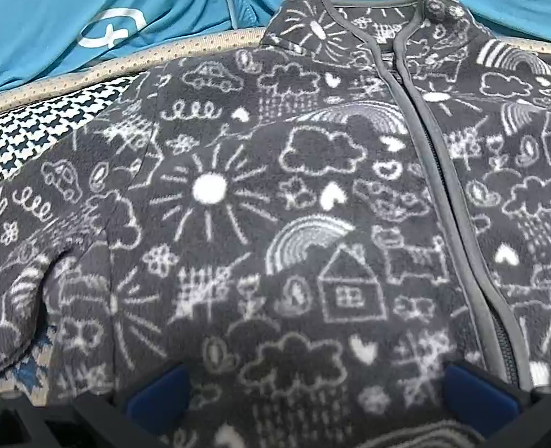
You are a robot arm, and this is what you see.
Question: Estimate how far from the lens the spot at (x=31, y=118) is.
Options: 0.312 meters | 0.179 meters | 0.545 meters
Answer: 0.312 meters

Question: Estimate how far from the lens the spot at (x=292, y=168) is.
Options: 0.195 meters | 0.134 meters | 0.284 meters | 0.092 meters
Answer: 0.195 meters

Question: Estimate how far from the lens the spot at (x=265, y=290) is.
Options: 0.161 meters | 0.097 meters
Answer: 0.161 meters

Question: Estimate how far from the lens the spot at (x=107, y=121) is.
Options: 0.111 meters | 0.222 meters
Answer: 0.222 meters

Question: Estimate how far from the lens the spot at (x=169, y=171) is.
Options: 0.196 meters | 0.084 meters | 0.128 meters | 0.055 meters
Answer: 0.196 meters

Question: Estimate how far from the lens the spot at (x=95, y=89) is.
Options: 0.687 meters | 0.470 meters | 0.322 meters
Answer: 0.322 meters

